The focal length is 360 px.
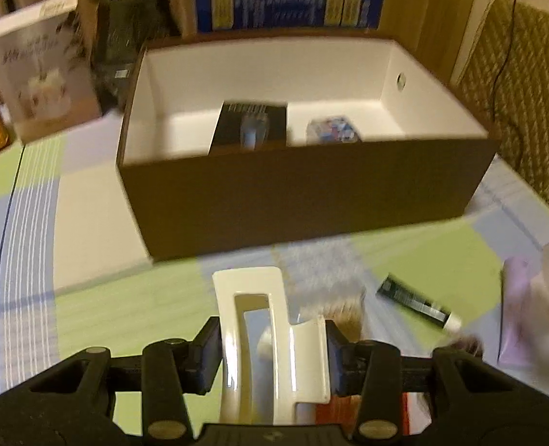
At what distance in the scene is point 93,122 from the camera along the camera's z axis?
0.464m

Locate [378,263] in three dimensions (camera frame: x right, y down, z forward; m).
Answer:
(0.098, 0.038, 0.331)

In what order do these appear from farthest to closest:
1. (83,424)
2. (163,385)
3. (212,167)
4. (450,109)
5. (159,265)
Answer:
(450,109) > (159,265) > (212,167) > (163,385) > (83,424)

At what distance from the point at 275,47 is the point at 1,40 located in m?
0.357

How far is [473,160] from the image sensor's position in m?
0.299

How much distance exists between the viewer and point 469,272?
32.6 centimetres

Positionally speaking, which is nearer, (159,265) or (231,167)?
(231,167)

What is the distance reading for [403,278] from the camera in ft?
1.049

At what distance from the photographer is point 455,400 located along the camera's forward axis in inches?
2.54

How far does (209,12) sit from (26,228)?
35.5 cm

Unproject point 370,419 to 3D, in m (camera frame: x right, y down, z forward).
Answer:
(0.019, 0.039, 0.062)

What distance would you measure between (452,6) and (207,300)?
3.208 ft

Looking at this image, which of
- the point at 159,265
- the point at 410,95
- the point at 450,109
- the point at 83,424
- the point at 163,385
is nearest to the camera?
the point at 83,424

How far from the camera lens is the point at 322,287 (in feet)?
1.022

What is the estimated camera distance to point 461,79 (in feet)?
2.834

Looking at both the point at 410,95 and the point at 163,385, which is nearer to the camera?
the point at 163,385

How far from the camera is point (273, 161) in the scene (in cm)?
25.6

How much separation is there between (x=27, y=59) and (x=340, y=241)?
1.453ft

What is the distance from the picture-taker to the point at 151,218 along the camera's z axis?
27.5cm

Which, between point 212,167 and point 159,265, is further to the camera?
point 159,265

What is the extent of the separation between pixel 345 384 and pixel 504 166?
494mm

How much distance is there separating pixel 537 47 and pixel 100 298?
994 millimetres

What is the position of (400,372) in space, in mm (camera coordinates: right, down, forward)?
(32, 37, 81)
